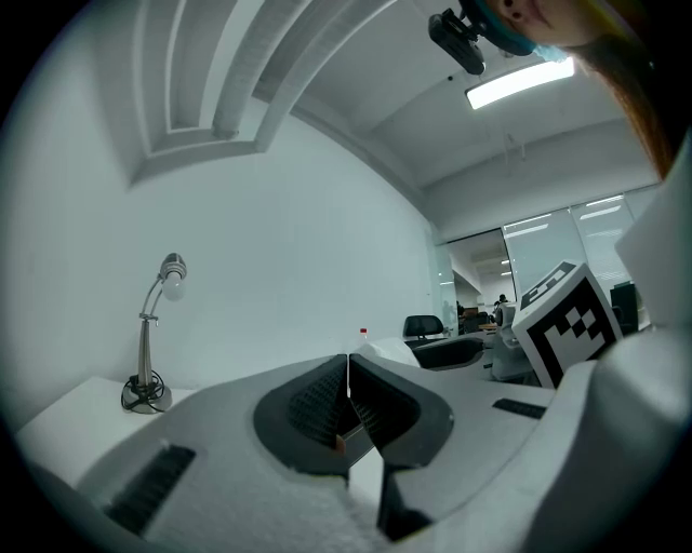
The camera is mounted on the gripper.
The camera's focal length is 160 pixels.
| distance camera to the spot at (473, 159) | 6.3ft |
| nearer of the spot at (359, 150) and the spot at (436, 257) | the spot at (359, 150) |
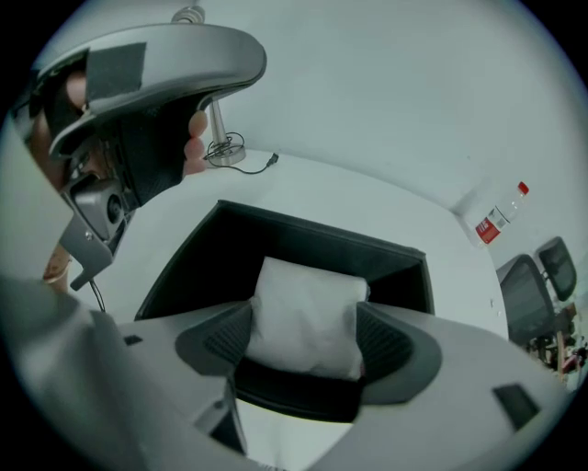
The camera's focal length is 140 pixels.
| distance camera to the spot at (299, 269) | 0.3ft |
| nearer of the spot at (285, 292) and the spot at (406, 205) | the spot at (285, 292) |
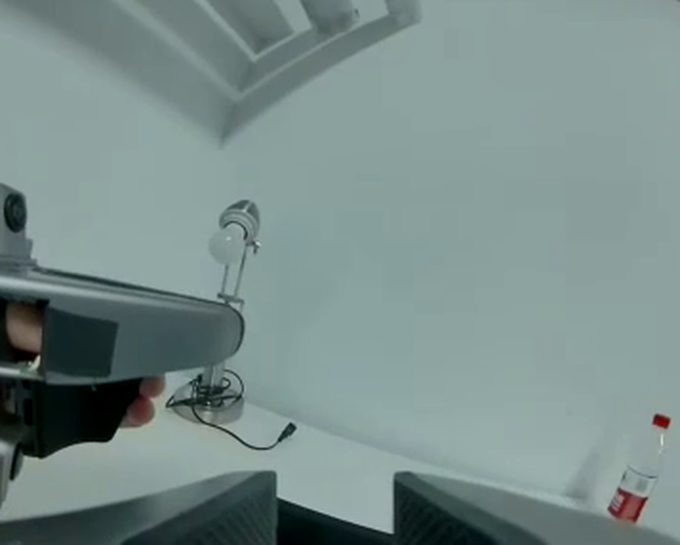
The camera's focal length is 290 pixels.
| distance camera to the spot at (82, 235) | 1.7ft |
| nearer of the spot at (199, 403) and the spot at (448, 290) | the spot at (199, 403) |
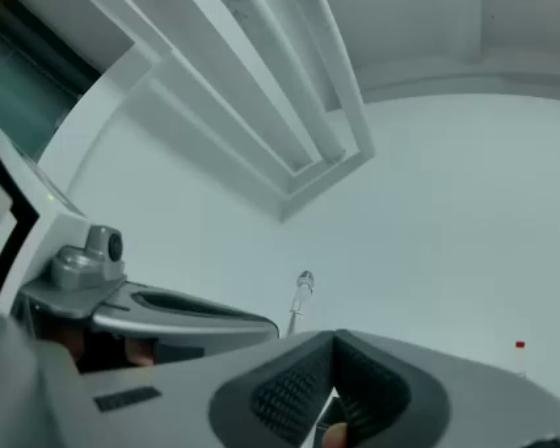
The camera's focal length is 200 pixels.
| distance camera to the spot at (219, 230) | 2.9ft |
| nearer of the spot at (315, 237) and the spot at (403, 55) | the spot at (315, 237) |
